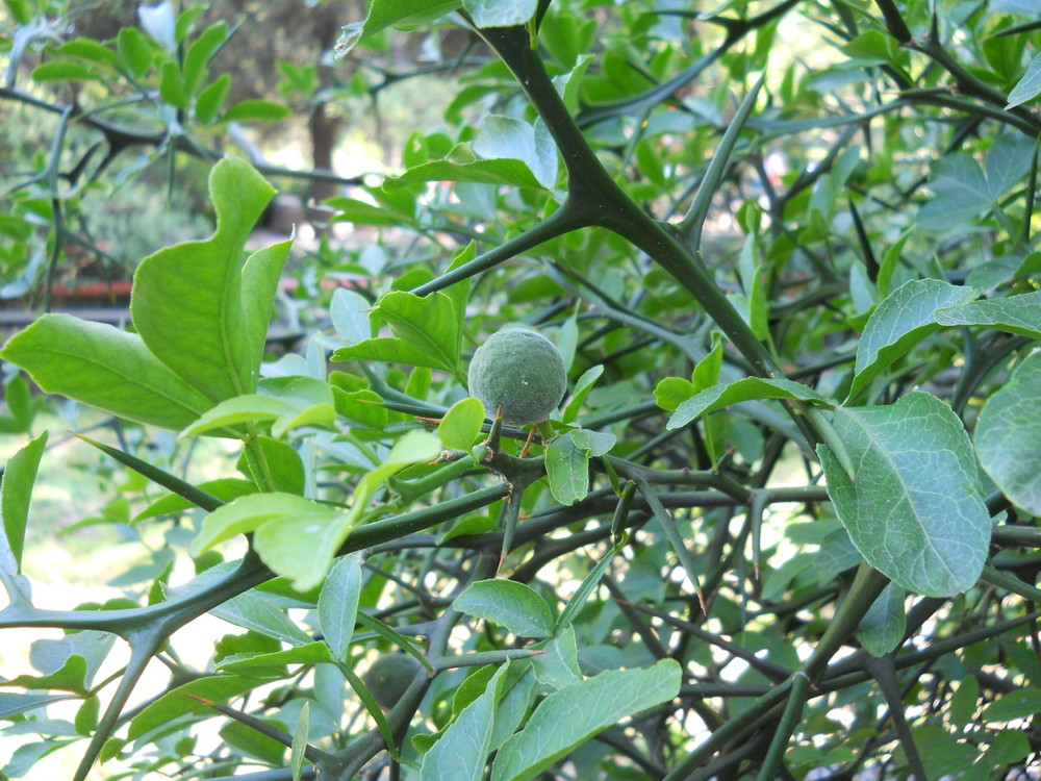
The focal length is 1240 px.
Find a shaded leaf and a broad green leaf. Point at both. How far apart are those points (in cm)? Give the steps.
Shaded leaf: pixel (911, 494), depth ~ 27.6 cm
Broad green leaf: pixel (211, 293), depth ~ 25.8 cm
Offset across the image ~ 15.7 cm
Depth offset = 27.6 - 25.8 = 1.8 cm
Straight-line distance = sqrt(offset across the image**2 + depth offset**2) = sqrt(15.7**2 + 1.8**2) = 15.8 cm
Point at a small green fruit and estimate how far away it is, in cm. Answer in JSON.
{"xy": [518, 376], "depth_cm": 31.6}
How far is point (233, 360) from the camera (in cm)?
26.9
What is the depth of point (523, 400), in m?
0.317
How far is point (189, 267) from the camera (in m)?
0.253
